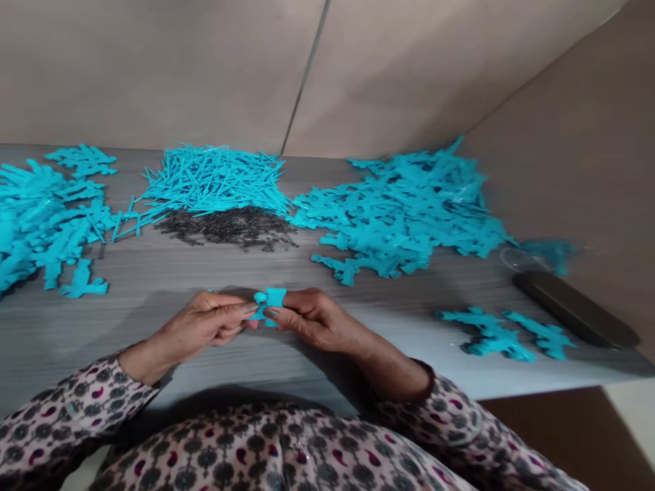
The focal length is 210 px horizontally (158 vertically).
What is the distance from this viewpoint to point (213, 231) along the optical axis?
0.333 meters

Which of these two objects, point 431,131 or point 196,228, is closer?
point 196,228

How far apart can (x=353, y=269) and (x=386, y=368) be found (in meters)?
0.183

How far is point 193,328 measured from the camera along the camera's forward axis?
0.539 ft

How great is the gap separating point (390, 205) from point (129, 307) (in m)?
0.522

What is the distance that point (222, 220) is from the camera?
350 millimetres

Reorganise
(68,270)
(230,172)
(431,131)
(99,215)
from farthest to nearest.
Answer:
(431,131) > (230,172) > (99,215) > (68,270)

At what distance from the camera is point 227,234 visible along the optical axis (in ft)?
1.118

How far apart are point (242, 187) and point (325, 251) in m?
0.229

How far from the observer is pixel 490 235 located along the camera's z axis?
548mm

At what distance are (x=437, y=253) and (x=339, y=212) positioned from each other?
0.202 metres

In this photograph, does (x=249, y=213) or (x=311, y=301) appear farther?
(x=249, y=213)

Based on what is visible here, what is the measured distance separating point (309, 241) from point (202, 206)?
21.8 centimetres

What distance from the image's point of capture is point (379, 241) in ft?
1.364

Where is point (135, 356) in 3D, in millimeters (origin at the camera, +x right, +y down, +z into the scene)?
(-169, 138, 150)

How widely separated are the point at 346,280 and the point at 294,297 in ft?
0.527

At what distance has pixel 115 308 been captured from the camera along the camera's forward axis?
20.9cm

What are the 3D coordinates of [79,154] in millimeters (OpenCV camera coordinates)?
(-528, -275, 314)

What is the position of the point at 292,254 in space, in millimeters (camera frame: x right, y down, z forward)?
(-57, 19, 368)

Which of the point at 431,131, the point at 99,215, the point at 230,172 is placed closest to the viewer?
the point at 99,215

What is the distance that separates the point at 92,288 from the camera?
20.5cm

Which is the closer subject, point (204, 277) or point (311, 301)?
point (311, 301)

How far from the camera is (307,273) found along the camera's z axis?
357 millimetres
